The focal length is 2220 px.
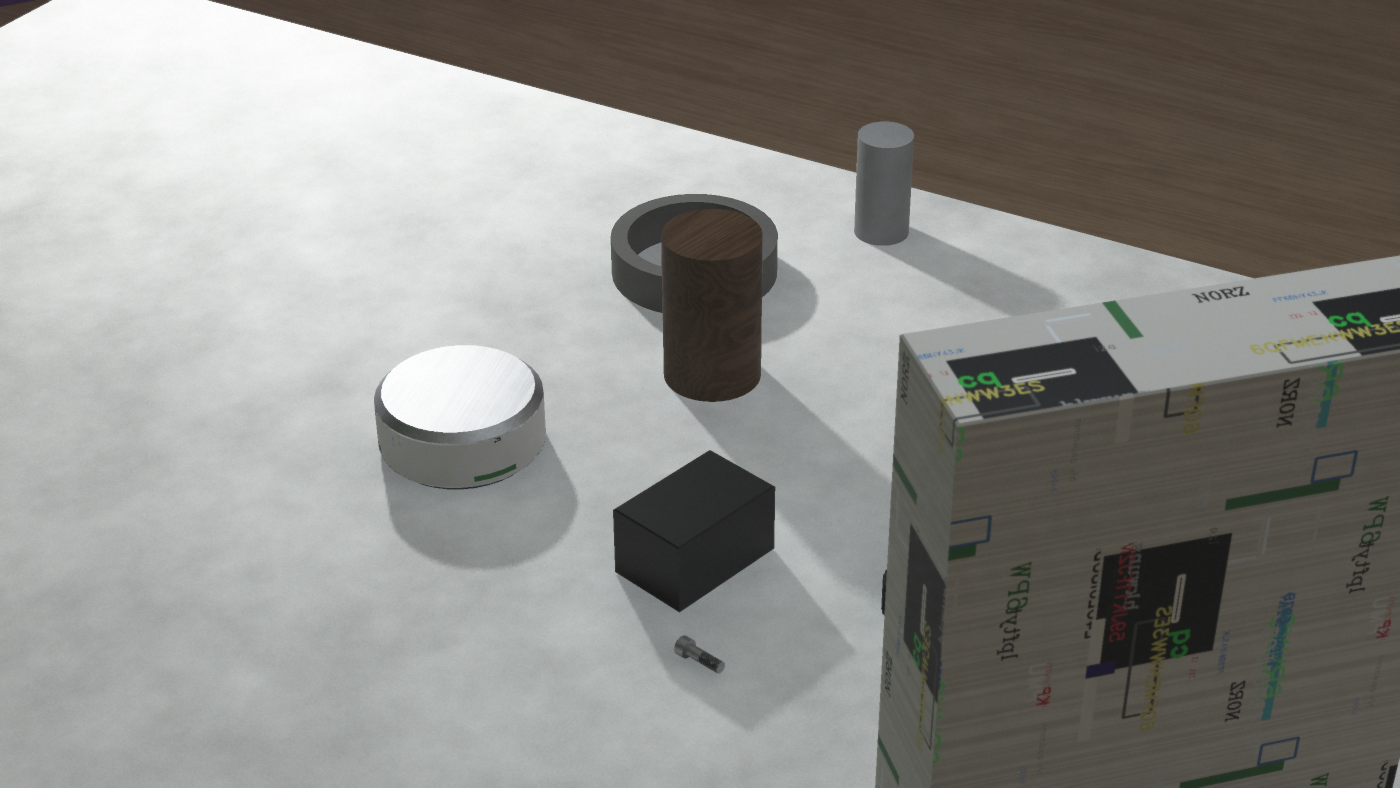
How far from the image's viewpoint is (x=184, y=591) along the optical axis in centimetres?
103.8

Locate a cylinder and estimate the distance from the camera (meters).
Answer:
[883,183], 1.268 meters

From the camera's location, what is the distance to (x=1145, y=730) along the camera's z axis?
76.1 cm

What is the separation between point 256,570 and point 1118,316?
1.627ft

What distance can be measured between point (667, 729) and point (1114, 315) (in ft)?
1.101

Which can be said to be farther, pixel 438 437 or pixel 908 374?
pixel 438 437

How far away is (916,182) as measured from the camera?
2.968 metres

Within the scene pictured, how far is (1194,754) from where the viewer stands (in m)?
0.775

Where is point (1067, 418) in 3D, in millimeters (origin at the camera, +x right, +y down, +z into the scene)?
(111, 7, 672)

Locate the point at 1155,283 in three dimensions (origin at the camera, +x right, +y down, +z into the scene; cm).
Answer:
(25.8, -6.3, 125.6)

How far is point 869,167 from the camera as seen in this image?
49.81 inches

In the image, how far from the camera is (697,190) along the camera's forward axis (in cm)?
134.6

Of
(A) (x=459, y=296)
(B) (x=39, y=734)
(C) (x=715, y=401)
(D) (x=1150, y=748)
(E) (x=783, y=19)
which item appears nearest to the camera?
(D) (x=1150, y=748)

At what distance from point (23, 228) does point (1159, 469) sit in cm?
83.4

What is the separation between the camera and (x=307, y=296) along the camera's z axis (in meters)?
1.250

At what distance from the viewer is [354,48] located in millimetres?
1509

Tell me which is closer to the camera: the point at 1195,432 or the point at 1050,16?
the point at 1195,432

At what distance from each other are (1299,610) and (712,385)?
1.508 feet
